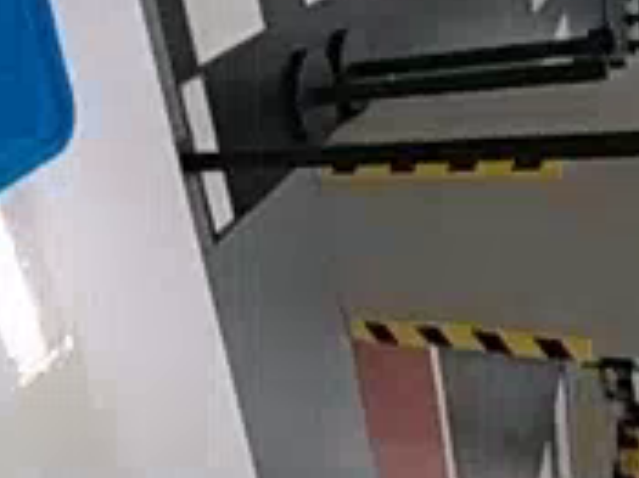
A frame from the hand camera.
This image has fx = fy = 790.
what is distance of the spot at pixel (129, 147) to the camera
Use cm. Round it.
53 cm
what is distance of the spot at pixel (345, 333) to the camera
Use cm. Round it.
291 cm
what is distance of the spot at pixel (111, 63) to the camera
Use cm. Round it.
51 cm
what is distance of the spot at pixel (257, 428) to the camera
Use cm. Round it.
233 cm
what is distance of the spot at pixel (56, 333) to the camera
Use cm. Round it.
48 cm
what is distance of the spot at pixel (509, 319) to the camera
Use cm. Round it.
265 cm
